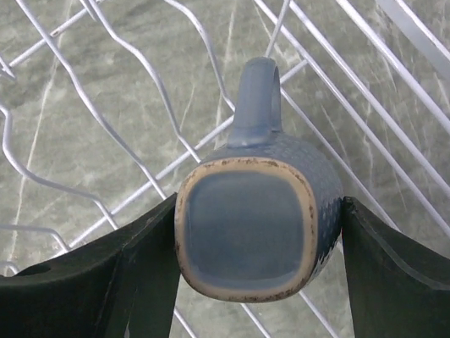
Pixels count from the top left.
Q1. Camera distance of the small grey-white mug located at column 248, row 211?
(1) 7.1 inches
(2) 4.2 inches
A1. (2)

